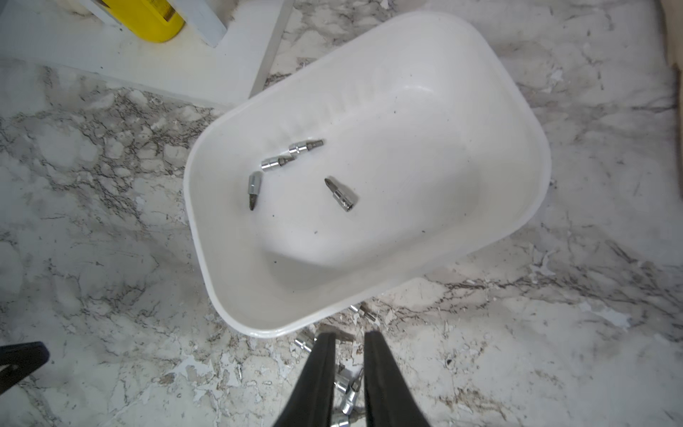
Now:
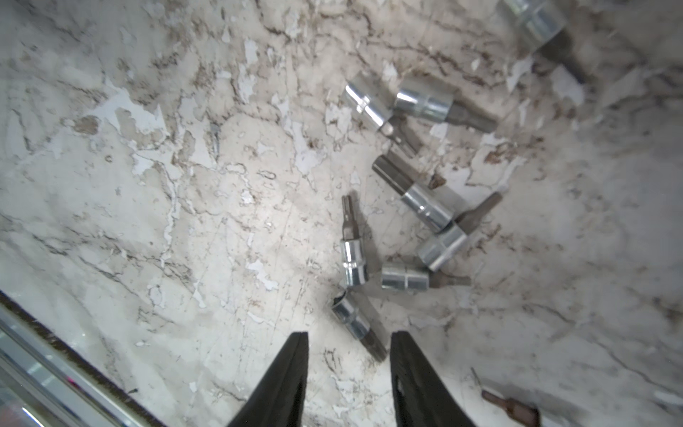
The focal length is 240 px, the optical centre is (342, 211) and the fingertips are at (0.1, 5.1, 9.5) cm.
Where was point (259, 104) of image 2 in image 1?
[260, 349]
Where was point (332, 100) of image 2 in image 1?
[291, 341]
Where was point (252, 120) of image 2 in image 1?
[257, 357]
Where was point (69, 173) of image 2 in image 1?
[151, 411]
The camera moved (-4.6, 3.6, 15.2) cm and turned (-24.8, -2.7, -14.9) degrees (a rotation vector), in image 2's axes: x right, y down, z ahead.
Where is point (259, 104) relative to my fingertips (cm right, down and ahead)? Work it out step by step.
In image 1: (260, 349)
Lens distortion: small, but non-square pixels can throw off triangulation
Estimated depth ≈ 10.1 cm
Right of the camera ≈ -3.5 cm
Down from the camera ≈ -4.2 cm
Offset = (right, down, depth) - fingertips = (-3.5, -4.2, 10.1) - (0.1, 5.1, 9.5) = (-3.6, -9.3, 0.6) cm
Between the fingers? no
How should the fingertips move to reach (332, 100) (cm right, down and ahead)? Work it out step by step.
In image 1: (291, 341)
Lens distortion: small, but non-square pixels can throw off triangulation
Estimated depth ≈ 9.4 cm
Right of the camera ≈ -0.4 cm
Down from the camera ≈ -4.1 cm
Offset = (right, down, depth) - fingertips = (-0.4, -4.1, 9.4) - (0.1, 5.1, 9.5) = (-0.5, -9.2, -0.1) cm
Between the fingers? no
